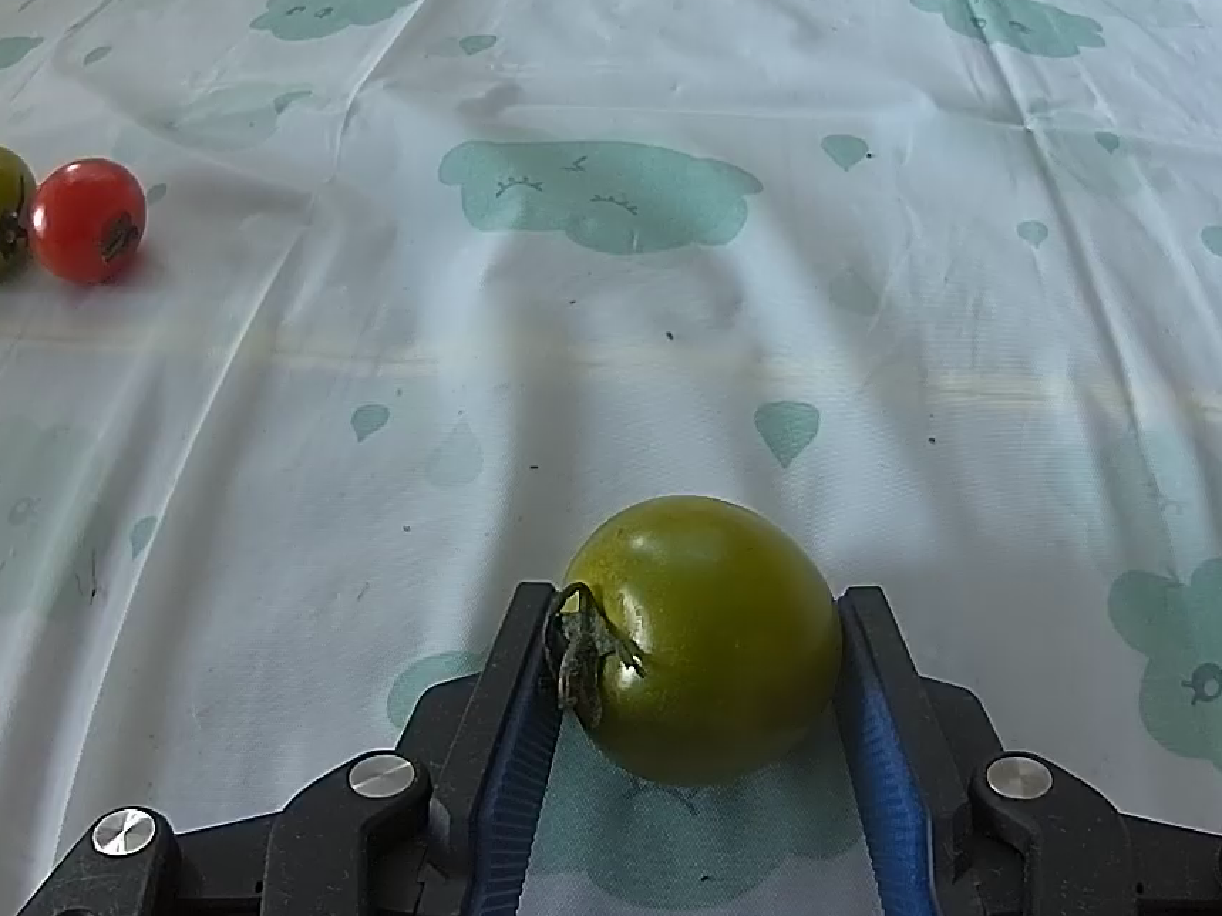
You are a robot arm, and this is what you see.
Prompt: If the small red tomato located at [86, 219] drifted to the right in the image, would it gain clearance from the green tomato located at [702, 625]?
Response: No

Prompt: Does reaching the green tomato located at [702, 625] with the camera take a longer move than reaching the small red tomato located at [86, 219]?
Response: No

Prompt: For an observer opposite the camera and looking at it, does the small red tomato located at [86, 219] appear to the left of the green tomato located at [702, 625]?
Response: No

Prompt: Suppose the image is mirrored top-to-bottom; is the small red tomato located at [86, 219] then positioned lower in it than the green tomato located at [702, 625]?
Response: Yes

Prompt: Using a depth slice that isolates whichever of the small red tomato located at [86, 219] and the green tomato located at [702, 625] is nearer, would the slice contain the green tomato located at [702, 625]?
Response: Yes

